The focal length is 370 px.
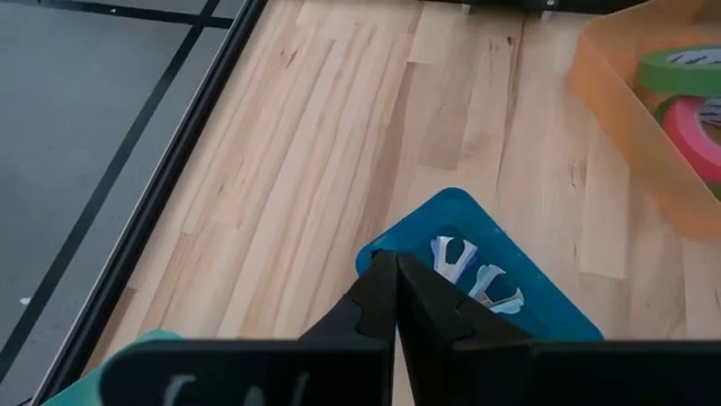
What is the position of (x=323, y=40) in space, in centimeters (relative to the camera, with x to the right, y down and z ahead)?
(-5.7, -24.2, 52.8)

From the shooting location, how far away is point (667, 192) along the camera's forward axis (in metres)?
0.36

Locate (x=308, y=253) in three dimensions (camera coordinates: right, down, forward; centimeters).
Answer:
(-6.2, 5.2, 40.7)

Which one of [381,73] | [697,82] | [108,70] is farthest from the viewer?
[108,70]

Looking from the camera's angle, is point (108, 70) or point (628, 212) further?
point (108, 70)

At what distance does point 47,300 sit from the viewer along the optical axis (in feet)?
4.57

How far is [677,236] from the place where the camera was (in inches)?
14.29

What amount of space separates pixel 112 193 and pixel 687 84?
1832 mm

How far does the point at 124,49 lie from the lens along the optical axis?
185.9 centimetres

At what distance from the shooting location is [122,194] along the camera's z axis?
1.53 metres

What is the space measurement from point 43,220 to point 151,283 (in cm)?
158.8

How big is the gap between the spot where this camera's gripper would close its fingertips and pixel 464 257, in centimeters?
27.5

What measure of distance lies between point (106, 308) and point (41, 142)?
1.84m

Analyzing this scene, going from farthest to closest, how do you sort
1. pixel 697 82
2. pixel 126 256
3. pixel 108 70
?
pixel 108 70
pixel 126 256
pixel 697 82

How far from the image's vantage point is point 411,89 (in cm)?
47.4

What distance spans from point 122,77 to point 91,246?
866 millimetres

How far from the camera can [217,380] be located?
3.6cm

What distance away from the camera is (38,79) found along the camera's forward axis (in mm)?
1859

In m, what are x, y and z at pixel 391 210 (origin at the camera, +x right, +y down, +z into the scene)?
(0.032, 0.004, 0.414)

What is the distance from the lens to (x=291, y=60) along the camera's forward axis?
0.52 metres

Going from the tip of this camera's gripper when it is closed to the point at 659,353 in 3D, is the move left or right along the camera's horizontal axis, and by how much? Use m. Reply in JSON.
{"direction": "right", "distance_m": 0.019}

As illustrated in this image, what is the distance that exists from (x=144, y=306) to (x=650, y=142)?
561 millimetres

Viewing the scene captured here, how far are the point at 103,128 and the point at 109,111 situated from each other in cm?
9.4

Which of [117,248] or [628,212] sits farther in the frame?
[117,248]

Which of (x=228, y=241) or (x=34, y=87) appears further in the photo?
(x=34, y=87)

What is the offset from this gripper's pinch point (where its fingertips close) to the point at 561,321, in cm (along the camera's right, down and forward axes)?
(16.3, 8.2, 20.7)

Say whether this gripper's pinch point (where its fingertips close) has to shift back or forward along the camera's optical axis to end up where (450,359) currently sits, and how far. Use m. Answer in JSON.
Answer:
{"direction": "back", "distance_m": 0.052}
